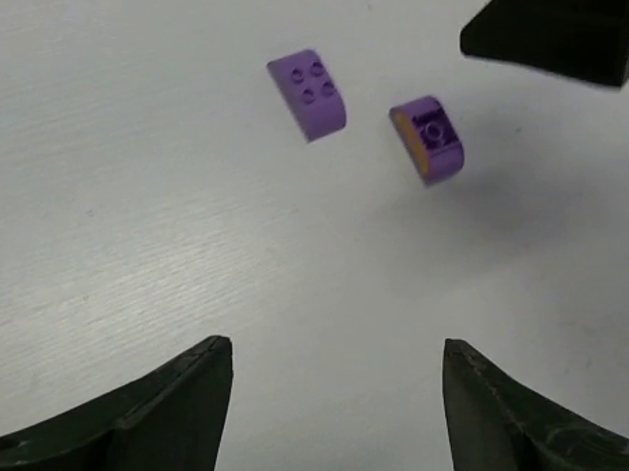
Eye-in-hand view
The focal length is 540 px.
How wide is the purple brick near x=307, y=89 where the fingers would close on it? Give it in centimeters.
4 cm
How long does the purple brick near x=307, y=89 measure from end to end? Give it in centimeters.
6 cm
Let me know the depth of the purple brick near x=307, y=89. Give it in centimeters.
37 cm
